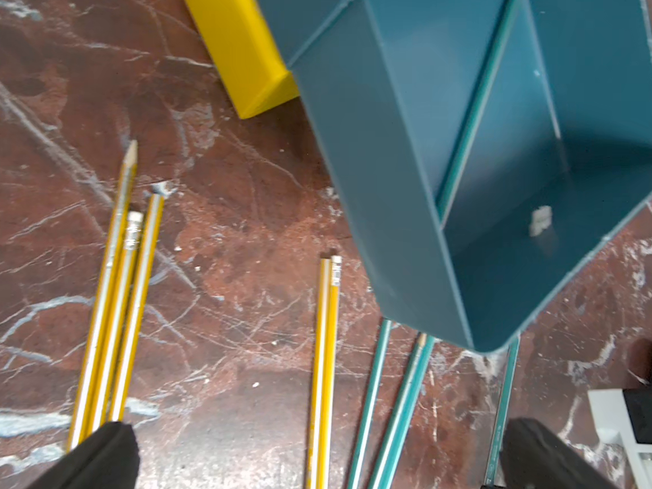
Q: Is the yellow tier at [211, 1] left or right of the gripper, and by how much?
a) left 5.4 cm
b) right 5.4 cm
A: a
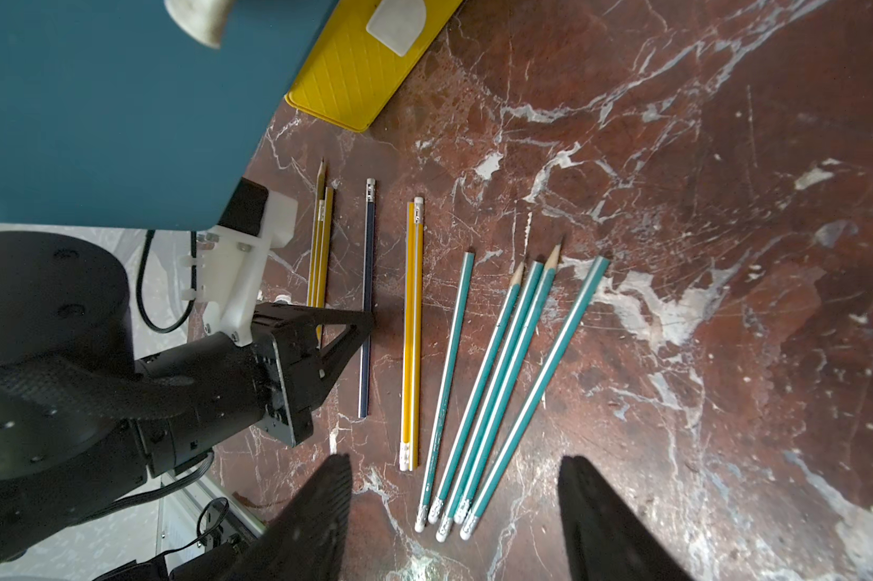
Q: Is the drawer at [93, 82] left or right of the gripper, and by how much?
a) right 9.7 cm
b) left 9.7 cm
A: b
